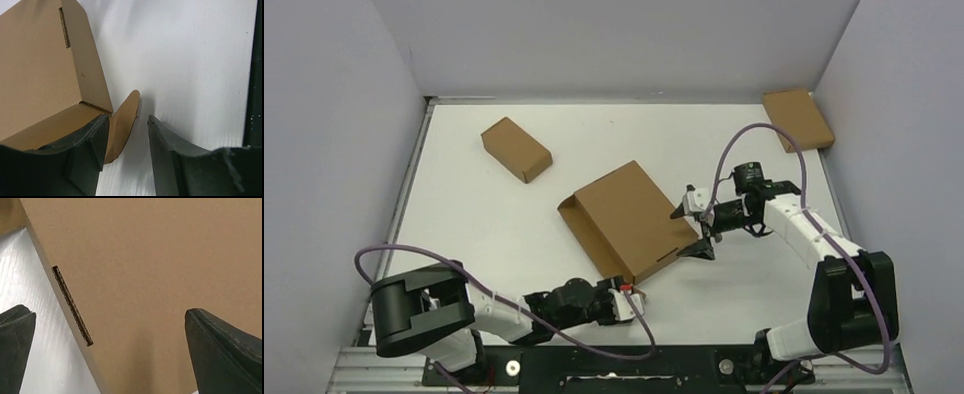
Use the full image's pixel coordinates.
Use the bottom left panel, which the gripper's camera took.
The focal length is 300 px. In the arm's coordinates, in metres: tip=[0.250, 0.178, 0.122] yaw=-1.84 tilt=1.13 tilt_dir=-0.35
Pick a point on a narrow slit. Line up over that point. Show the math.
Narrow slit: pixel (72, 305)
Spot straight below the gripper: (93, 327)
Gap right in the picture: about -0.015 m
Gap up in the picture: about 0.014 m
Picture right, in the arm's axes = (cos(yaw), sin(yaw)) = (cos(-1.84), sin(-1.84)) = (-0.266, -0.964)
Picture up, in the arm's axes = (-sin(yaw), cos(yaw)) = (0.964, -0.266)
Move = gap right * picture right + gap up * picture up = -0.015 * (-0.266, -0.964) + 0.014 * (0.964, -0.266) = (0.017, 0.011) m
New position = tip + move = (0.250, 0.178) + (0.017, 0.011) = (0.267, 0.189) m
Length of the move = sqrt(0.017^2 + 0.011^2) = 0.02025 m
Lined up to begin with (within 0.02 m)? 0.02025 >= 0.02, so no
